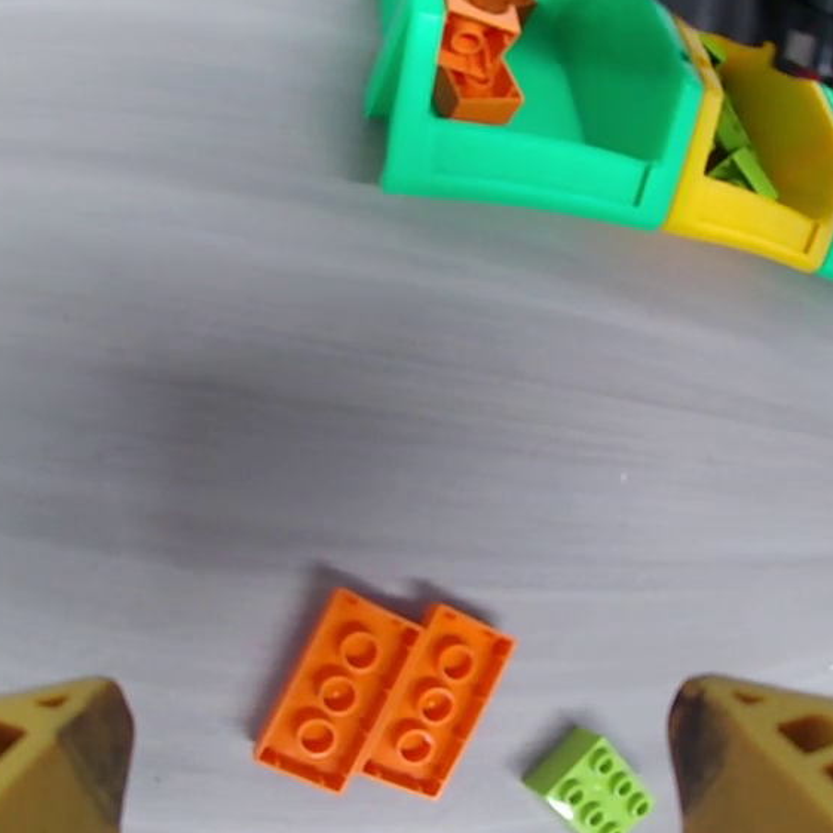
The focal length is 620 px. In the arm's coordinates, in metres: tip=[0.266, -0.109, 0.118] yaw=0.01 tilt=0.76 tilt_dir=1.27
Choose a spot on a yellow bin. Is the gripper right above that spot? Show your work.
Yellow bin: at (795, 131)
Spot straight below the gripper: (299, 650)
Error right in the picture ≈ 0.246 m
Error up in the picture ≈ 0.245 m
Picture right, in the arm's axes = (cos(yaw), sin(yaw)) = (cos(0.01), sin(0.01)) = (1.000, 0.010)
Picture up, in the arm's axes = (-sin(yaw), cos(yaw)) = (-0.010, 1.000)
Move = error right × picture right + error up × picture up = 0.246 × (1.000, 0.010) + 0.245 × (-0.010, 1.000) = (0.244, 0.247) m
New position = tip + move = (0.266, -0.109) + (0.244, 0.247) = (0.510, 0.138) m
Length of the move = √(0.244² + 0.247²) = 0.347 m
Lined up (within 0.02 m)? 0.347 ≥ 0.02, so no
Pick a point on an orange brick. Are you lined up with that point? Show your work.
Orange brick: at (315, 737)
Spot straight below the gripper: (299, 650)
Error right in the picture ≈ 0.005 m
Error up in the picture ≈ -0.030 m
Picture right, in the arm's axes = (cos(yaw), sin(yaw)) = (cos(0.01), sin(0.01)) = (1.000, 0.010)
Picture up, in the arm's axes = (-sin(yaw), cos(yaw)) = (-0.010, 1.000)
Move = error right × picture right + error up × picture up = 0.005 × (1.000, 0.010) + (-0.030) × (-0.010, 1.000) = (0.005, -0.030) m
New position = tip + move = (0.266, -0.109) + (0.005, -0.030) = (0.271, -0.139) m
Length of the move = √(0.005² + (-0.030)²) = 0.030 m
Lined up (within 0.02 m)? 0.030 ≥ 0.02, so no
